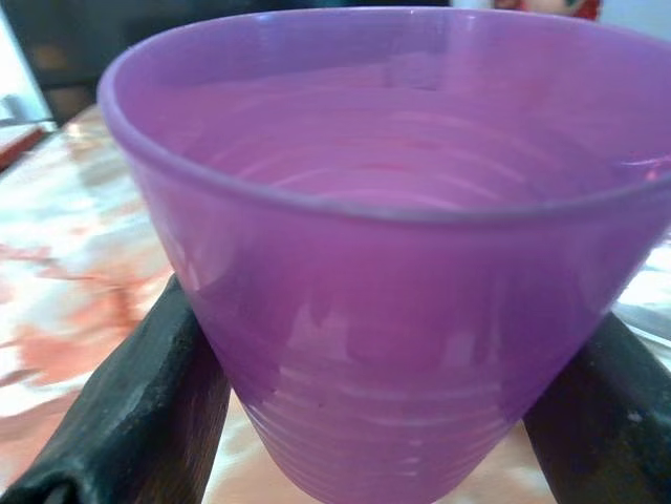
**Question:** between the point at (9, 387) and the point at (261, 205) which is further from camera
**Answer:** point at (9, 387)

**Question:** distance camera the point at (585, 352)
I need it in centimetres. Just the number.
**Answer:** 6.3

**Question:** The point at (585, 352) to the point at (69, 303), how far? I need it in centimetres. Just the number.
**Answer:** 28.6

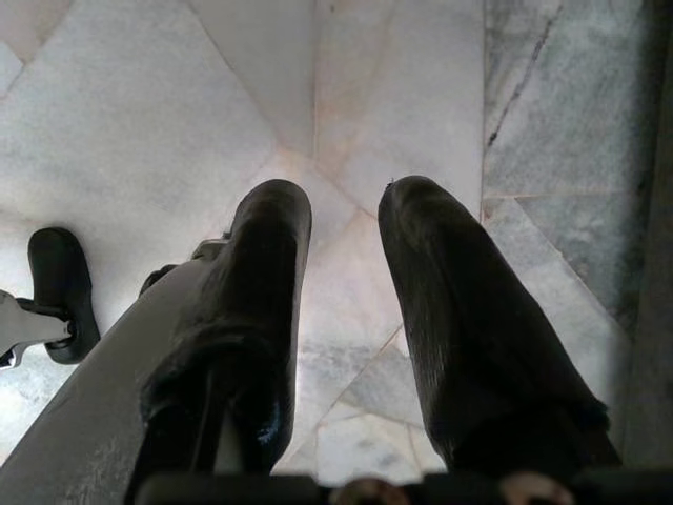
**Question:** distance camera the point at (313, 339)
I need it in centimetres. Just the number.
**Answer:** 66.4

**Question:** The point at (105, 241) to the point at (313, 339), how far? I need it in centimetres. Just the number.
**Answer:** 33.7

